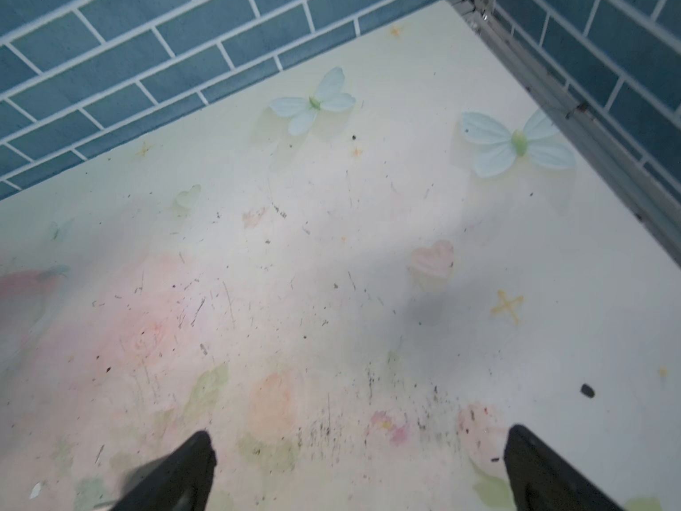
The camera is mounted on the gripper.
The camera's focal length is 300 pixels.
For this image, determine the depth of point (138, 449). Its depth is about 251 mm.
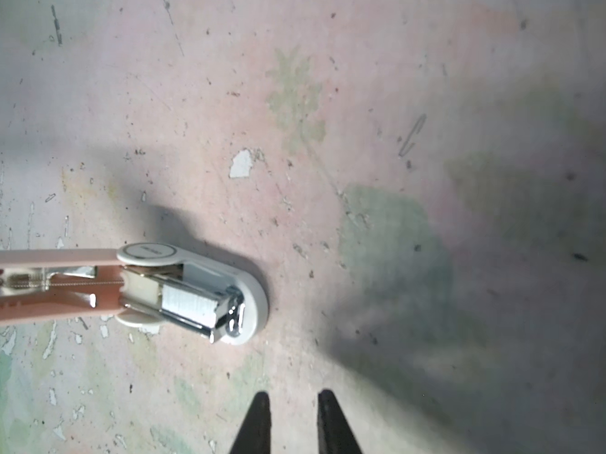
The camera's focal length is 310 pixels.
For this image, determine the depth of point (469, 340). Its depth is about 91 mm.
